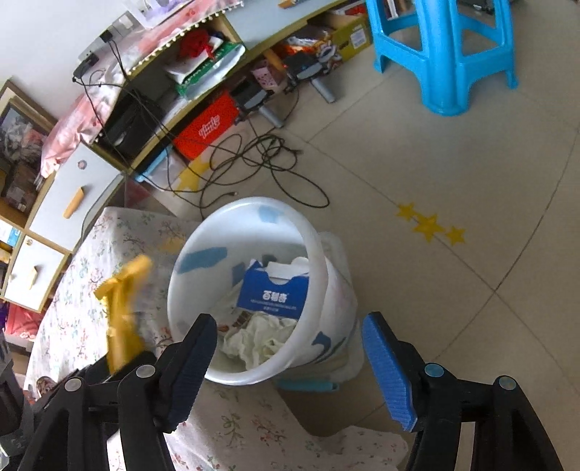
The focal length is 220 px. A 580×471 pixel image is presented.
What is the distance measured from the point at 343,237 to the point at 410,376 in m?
0.44

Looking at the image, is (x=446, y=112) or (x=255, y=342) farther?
(x=446, y=112)

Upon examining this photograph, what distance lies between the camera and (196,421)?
187 millimetres

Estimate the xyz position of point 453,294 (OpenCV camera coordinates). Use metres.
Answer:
(0.306, 0.098, 0.359)

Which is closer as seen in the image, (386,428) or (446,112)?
(386,428)

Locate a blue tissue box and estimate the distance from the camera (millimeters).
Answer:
(276, 294), 279 millimeters

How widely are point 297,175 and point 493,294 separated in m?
0.52

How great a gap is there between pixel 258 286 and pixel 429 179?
429 mm

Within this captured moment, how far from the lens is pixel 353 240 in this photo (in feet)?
1.59

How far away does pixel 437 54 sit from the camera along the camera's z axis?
1.150ft

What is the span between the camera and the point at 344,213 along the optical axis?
51.6cm

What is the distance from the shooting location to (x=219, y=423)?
0.599 ft

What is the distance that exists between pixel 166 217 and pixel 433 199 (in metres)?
0.55

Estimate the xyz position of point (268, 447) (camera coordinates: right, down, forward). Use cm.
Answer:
(-1.6, 21.0, 18.3)

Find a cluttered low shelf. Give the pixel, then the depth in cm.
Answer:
[203, 94], 64.0 cm

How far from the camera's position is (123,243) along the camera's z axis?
33.6 centimetres

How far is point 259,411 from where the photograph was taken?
22.6 centimetres

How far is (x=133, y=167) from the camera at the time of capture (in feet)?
2.13

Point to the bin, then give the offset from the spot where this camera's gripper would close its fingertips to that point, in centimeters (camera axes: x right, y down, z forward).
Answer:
(315, 261), offset (2.7, -1.8, 8.6)

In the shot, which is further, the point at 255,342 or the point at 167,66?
the point at 167,66
